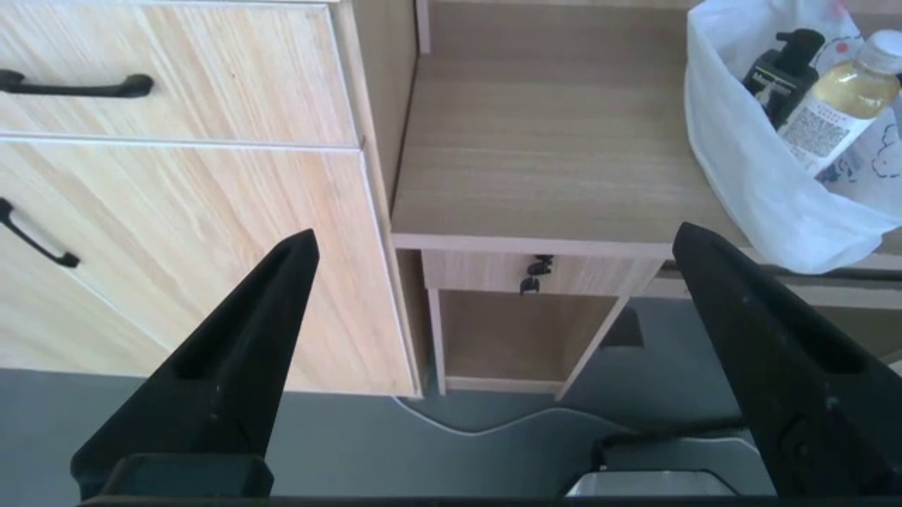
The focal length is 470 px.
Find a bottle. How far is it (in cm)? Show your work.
Position in the image: (853, 92)
Edge pixels: (825, 73), (872, 120)
Apparent size = sqrt((872 - 825)^2 + (120 - 73)^2) = 66 px
Real size ≈ 5.9 cm
Distance = focal length * real size / apparent size = 470 * 5.9 / 66 = 42.0 cm
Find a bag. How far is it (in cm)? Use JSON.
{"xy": [812, 223], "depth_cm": 42.5}
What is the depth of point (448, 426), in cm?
107.6
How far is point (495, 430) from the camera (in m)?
1.071
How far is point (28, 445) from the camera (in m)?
1.100
